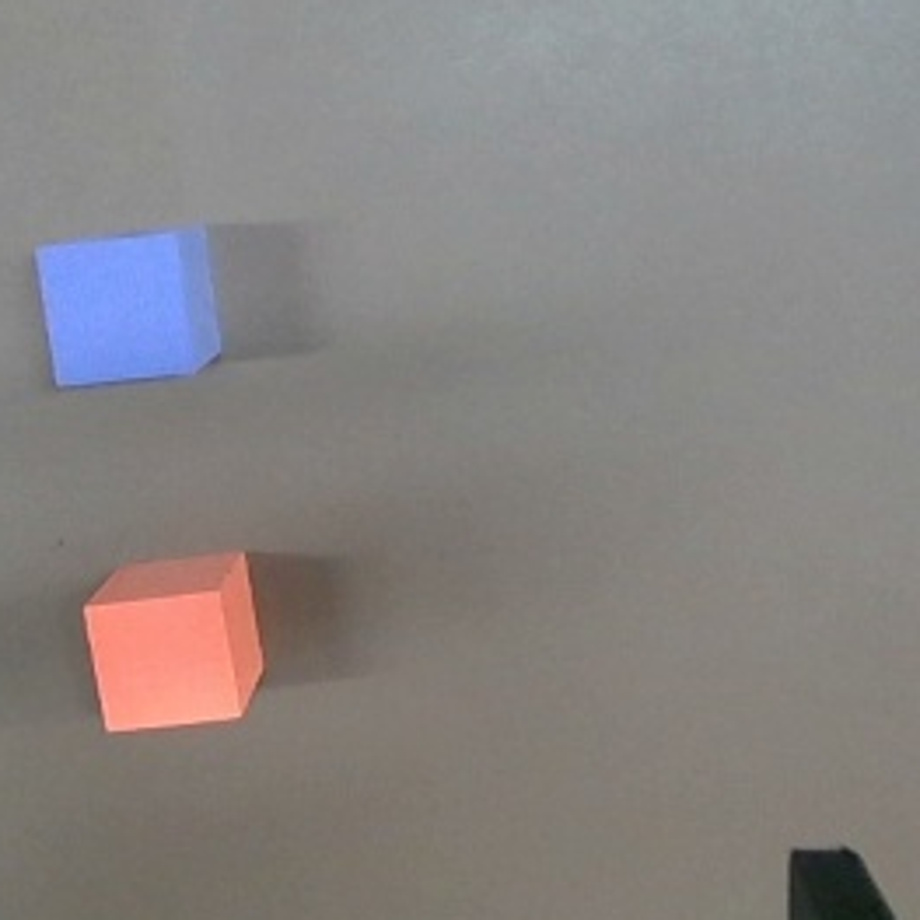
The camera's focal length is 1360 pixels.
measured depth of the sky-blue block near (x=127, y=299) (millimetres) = 565
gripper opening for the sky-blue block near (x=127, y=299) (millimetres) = 70
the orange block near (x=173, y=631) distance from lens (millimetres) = 597
